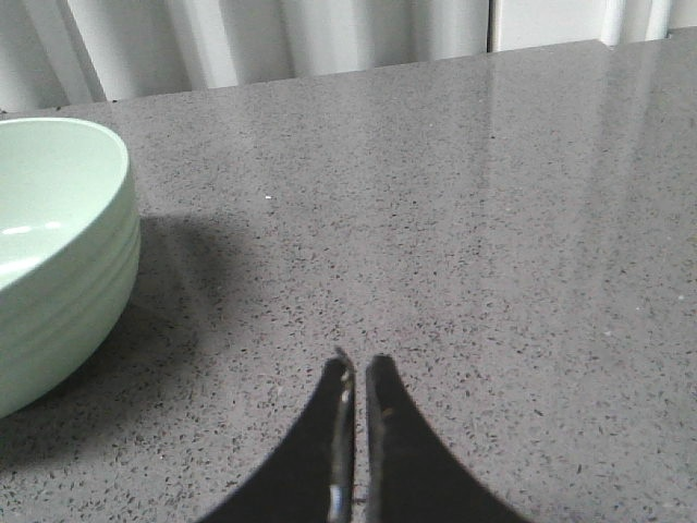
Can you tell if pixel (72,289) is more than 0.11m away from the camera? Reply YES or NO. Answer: YES
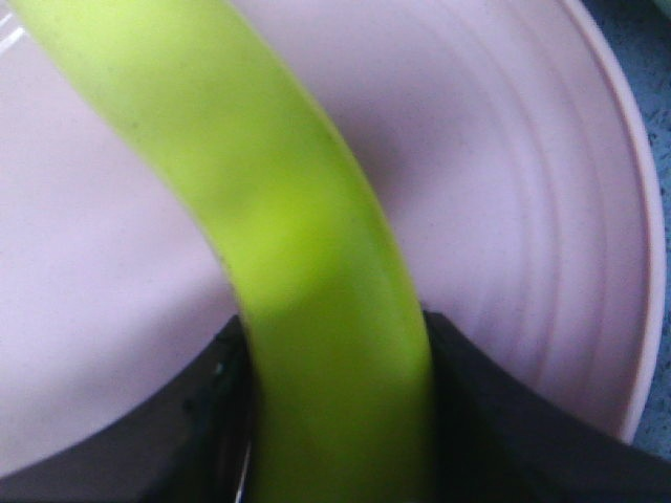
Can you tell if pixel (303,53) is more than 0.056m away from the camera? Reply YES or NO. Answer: YES
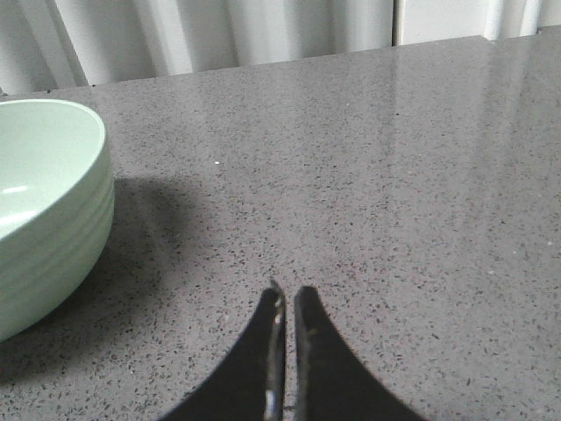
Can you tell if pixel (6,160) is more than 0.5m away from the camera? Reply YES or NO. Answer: NO
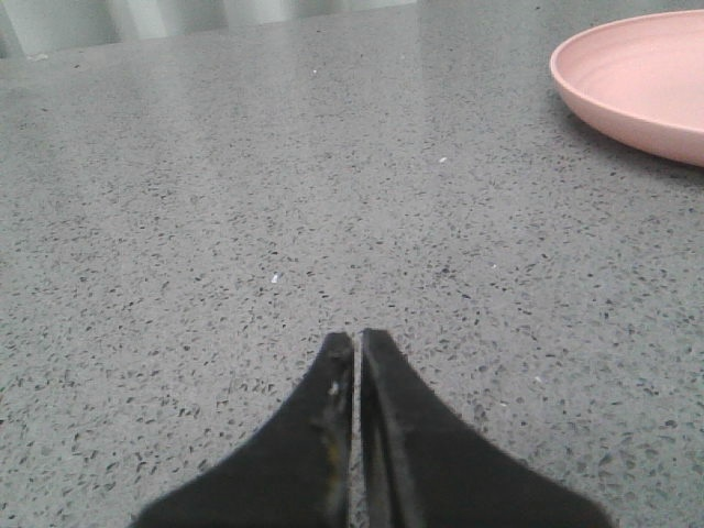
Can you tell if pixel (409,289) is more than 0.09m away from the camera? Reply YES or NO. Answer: YES
